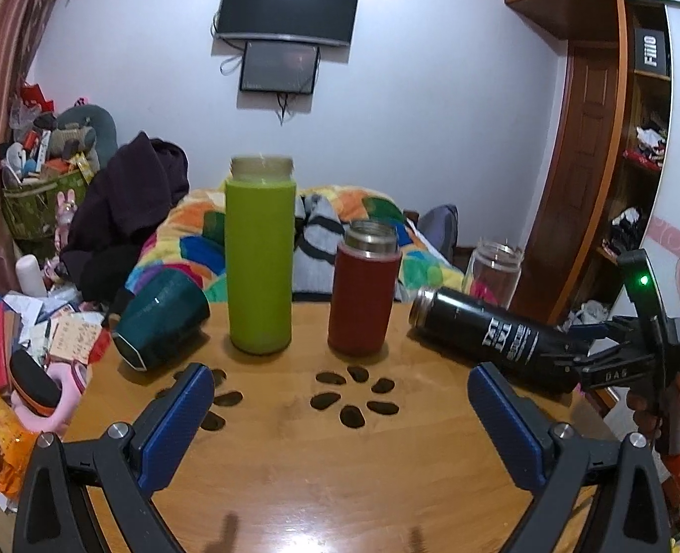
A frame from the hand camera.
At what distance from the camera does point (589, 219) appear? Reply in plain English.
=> The camera is 162.3 cm from point (589, 219).
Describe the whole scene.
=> Several bottles and a cup sit on a wooden table, some upright and some lying on their sides, with small dark oval pieces arranged in front of them. Dark gripper jaws reach in from the bottom of the view. Behind the table are a colourful patterned cover, a cluttered pile of belongings, a screen on a pale wall and a wooden door.
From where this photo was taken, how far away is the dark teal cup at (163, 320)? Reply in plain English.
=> The camera is 23.4 cm from the dark teal cup at (163, 320).
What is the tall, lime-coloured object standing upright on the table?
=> A bottle without its lid
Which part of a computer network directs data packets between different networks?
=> A router
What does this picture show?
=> It shows a wooden table in a lived-in room, holding drink containers and dark oval pieces, with a robotic gripper in the foreground.
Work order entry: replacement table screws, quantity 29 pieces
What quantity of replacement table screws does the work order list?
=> The work order lists 29 pieces.
